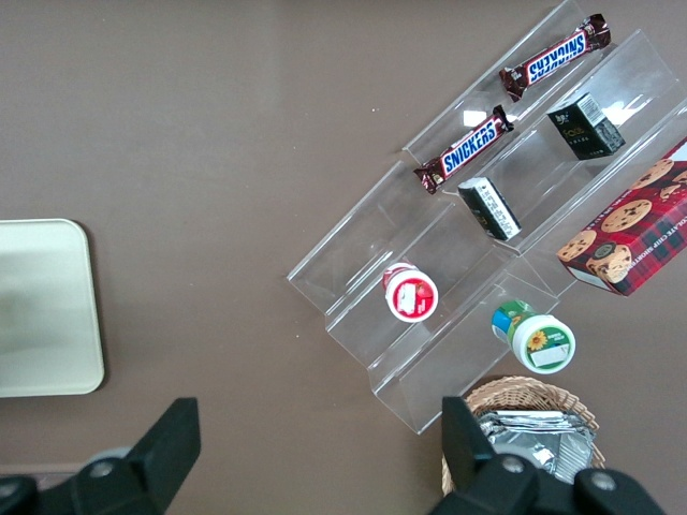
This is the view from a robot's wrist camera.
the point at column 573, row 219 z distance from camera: 0.471 m
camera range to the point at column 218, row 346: 0.621 m
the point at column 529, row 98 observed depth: 0.555 m
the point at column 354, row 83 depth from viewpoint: 0.576 m
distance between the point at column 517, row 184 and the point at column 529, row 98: 0.112 m
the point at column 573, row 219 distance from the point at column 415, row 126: 0.238 m
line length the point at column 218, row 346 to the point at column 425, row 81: 0.474 m
